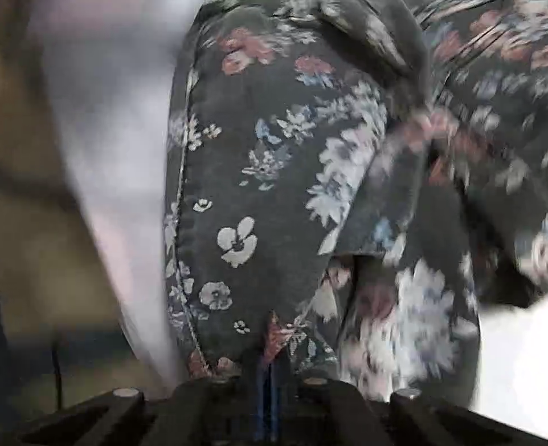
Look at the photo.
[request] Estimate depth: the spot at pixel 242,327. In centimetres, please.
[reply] 12.5 cm
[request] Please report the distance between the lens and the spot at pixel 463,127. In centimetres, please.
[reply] 20.5 cm
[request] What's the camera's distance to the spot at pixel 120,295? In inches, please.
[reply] 7.7 in
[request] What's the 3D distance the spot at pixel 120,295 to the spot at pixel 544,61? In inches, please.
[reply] 10.1 in
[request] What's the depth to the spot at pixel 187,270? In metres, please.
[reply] 0.135 m
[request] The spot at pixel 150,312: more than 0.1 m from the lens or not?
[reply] yes
